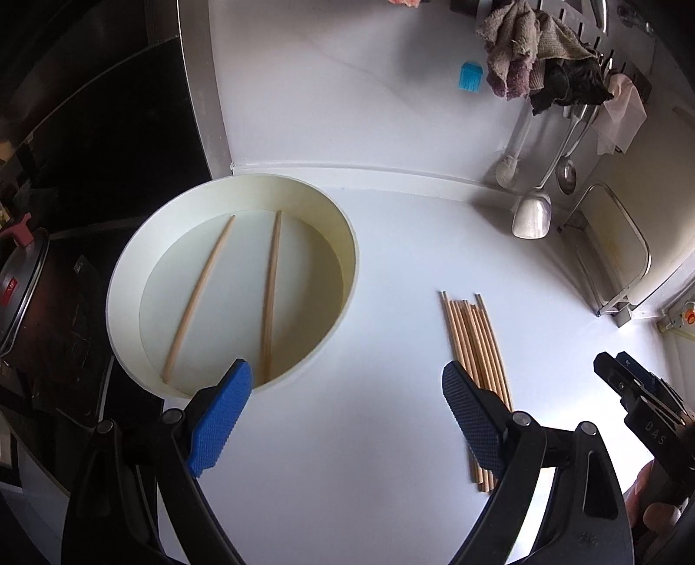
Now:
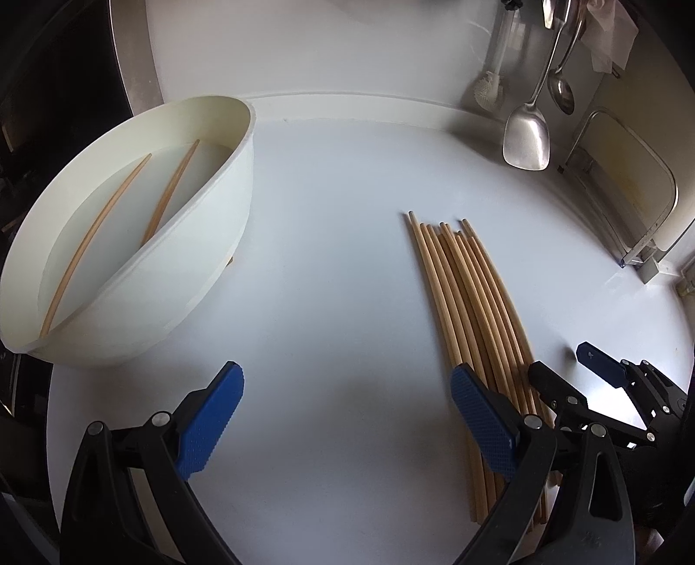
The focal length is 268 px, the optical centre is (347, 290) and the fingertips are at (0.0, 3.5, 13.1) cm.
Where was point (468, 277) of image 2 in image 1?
[477, 340]
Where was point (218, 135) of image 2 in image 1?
[300, 212]
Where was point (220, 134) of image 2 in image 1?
[303, 212]
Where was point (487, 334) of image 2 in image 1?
[486, 378]
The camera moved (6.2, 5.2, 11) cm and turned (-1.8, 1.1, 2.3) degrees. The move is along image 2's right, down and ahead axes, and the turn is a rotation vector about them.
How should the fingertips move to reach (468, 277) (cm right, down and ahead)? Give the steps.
In image 1: (477, 340)
Lens distortion: too large to triangulate
Depth by eye ≈ 17.7 cm
Right of the camera ≈ 8.7 cm
Down from the camera ≈ -0.9 cm
Offset = (right, down, depth) − fingertips = (8.7, -0.9, 17.7) − (0.0, 3.5, 13.1) = (8.7, -4.4, 4.6) cm
Between the fingers? no
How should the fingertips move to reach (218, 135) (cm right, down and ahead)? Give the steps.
In image 1: (300, 212)
Lens distortion: too large to triangulate
Depth by eye ≈ 21.8 cm
Right of the camera ≈ -13.3 cm
Down from the camera ≈ -16.0 cm
Offset = (right, down, depth) − fingertips = (-13.3, -16.0, 21.8) − (0.0, 3.5, 13.1) = (-13.3, -19.5, 8.7) cm
Between the fingers? no
